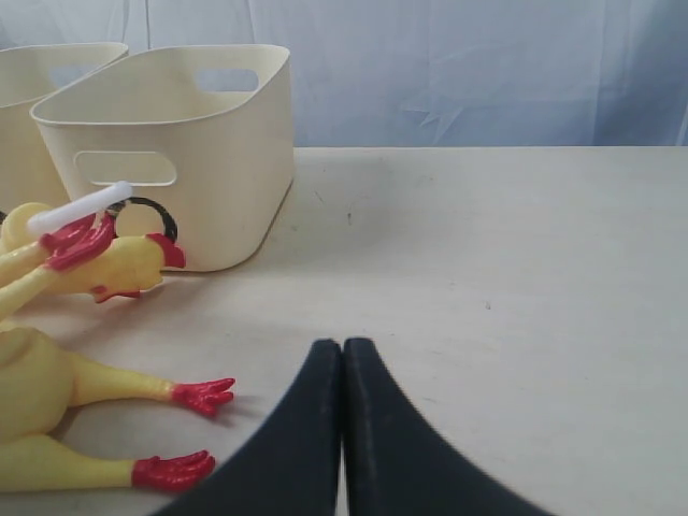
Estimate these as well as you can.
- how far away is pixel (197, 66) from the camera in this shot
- about 61.6 centimeters
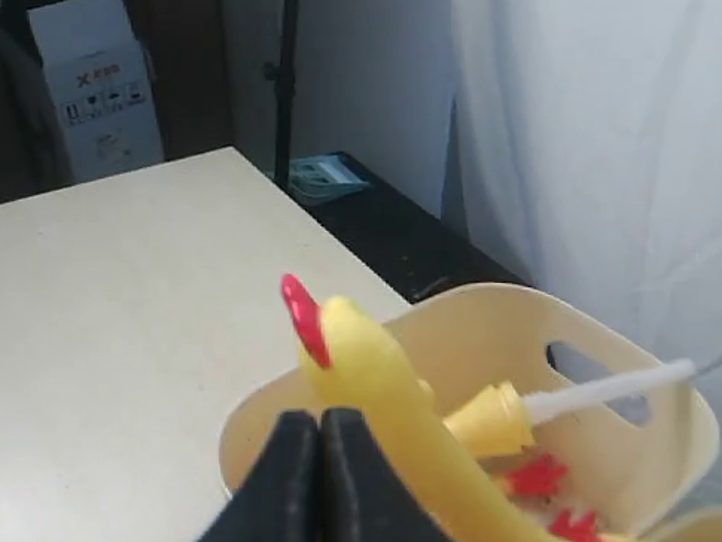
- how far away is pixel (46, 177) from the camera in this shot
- about 178.9 centimeters
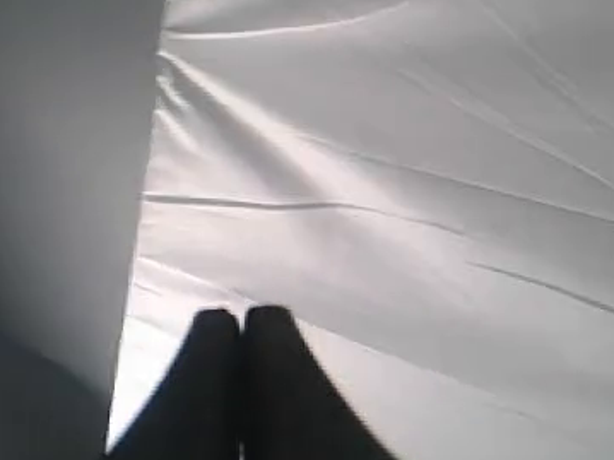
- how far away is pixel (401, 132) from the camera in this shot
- about 90.4 centimeters
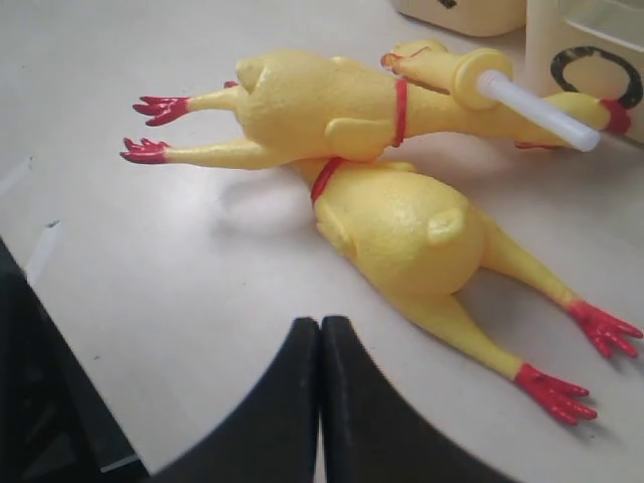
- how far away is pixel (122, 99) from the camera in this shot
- about 55.7 centimeters
